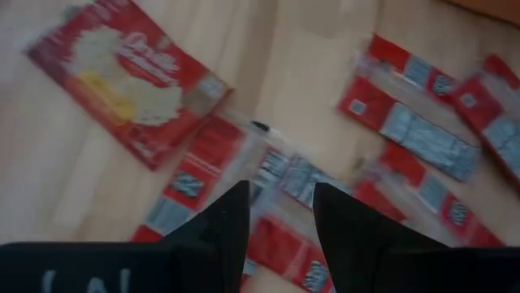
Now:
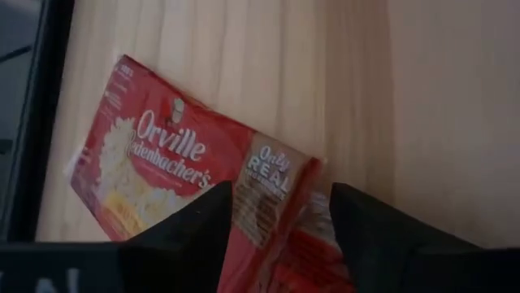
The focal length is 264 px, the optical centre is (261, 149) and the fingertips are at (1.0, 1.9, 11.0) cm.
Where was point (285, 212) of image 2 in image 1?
[214, 106]
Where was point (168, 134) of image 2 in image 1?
[154, 52]
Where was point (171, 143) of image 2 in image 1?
[155, 58]
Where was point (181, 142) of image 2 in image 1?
[163, 60]
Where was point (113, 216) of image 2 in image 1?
[85, 86]
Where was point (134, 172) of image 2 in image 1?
[117, 64]
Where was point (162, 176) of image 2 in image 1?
[144, 73]
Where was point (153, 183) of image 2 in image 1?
[135, 75]
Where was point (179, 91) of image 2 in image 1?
[163, 32]
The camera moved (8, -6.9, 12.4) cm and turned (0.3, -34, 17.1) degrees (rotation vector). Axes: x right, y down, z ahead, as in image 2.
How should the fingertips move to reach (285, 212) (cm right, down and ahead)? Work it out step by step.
Match in image 1: (214, 106)
Lens distortion: small
Corrected for the turn = (214, 106) rotated by (-0.3, 34, -17.1) degrees = (364, 97)
Disparity in y = 97 − 212 = -115 px
Pixels from centre = 97 − 149 = -52 px
Depth = (focal length × move down − pixels from centre × move ahead) ÷ disparity = (264 × (-6.9) − (-52) × 12.4) ÷ (-115) = (-1821.6 − (-644.8)) ÷ (-115) = -1176.8 ÷ (-115) = 10.2 cm
Right of the camera = (x − centre x) × depth ÷ focal length = (285 − 261) × 10.2 ÷ 264 = 0.9 cm
Down from the camera = (y − centre y) × depth ÷ focal length = (212 − 149) × 10.2 ÷ 264 = 2.4 cm
From the fingertips = (right, down, depth) − fingertips = (0.9, 2.4, 10.2) − (1.0, 1.9, 11.0) = (-0.1, 0.5, -0.8) cm
Between the fingers? yes
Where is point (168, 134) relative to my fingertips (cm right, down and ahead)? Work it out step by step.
Match in image 1: (154, 52)
Lens distortion: small
Corrected for the turn = (154, 52) rotated by (-0.3, 34, -17.1) degrees = (293, 71)
Disparity in x = 293 − 168 = 125 px
Pixels from centre = 293 − 261 = 32 px
Depth = (focal length × move right − pixels from centre × move ahead) ÷ disparity = (264 × 8 − 32 × 12.4) ÷ 125 = (2112 − 396.8) ÷ 125 = 1715.2 ÷ 125 = 13.7 cm
Right of the camera = (x − centre x) × depth ÷ focal length = (168 − 261) × 13.7 ÷ 264 = -4.8 cm
Down from the camera = (y − centre y) × depth ÷ focal length = (134 − 149) × 13.7 ÷ 264 = -0.8 cm
From the fingertips = (right, down, depth) − fingertips = (-4.8, -0.8, 13.7) − (1.0, 1.9, 11.0) = (-5.8, -2.7, 2.7) cm
Between the fingers? no
